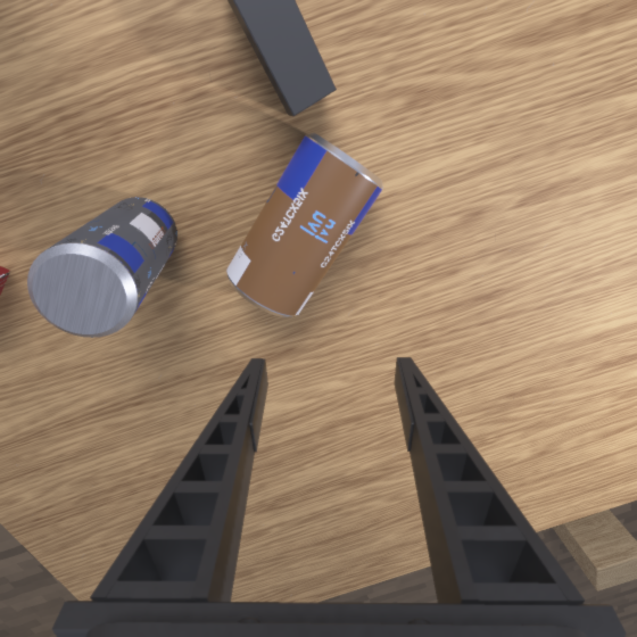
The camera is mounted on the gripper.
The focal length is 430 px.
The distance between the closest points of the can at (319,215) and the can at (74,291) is 4 centimeters.
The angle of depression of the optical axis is 63°.
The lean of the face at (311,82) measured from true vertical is 90°.
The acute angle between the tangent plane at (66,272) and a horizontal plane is 0°.
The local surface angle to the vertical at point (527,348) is 90°.
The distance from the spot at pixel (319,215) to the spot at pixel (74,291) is 15 centimeters.
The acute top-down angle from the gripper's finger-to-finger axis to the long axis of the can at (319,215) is 55°.
